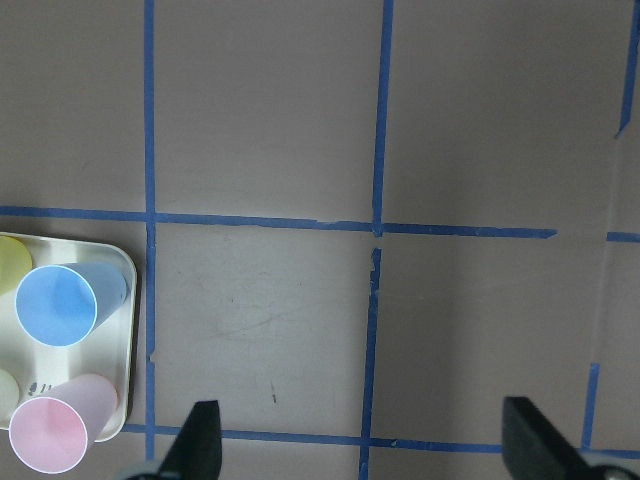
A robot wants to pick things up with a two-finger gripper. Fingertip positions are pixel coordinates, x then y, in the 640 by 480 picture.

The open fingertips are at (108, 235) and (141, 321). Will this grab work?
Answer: No

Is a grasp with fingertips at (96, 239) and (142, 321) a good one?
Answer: No

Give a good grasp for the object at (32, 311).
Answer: [[57, 255], [98, 338]]

